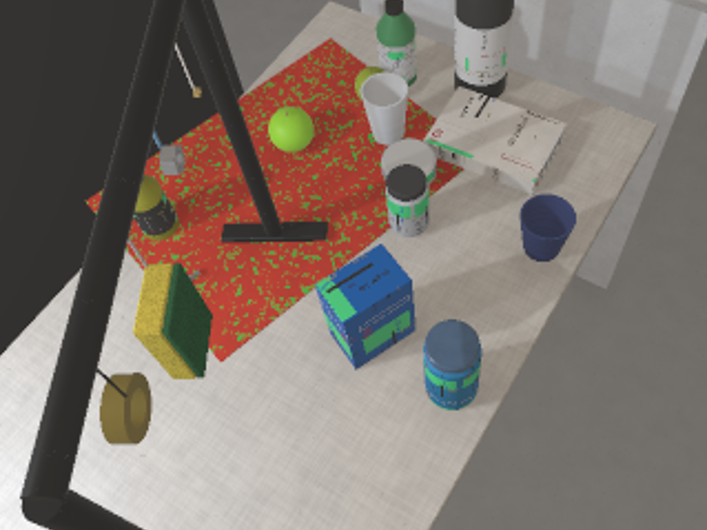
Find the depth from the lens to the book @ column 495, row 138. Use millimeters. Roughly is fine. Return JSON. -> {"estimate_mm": 1121}
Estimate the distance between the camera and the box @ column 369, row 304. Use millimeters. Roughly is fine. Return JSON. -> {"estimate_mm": 870}
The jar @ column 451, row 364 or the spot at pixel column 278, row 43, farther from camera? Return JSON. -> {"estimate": "spot at pixel column 278, row 43"}
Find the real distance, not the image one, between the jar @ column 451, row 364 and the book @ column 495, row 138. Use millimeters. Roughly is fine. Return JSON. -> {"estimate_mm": 440}
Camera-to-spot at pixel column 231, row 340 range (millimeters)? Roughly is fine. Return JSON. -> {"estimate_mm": 1028}
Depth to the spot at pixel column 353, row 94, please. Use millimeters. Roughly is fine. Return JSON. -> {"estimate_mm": 1239}
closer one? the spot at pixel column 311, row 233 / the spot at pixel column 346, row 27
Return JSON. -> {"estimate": "spot at pixel column 311, row 233"}
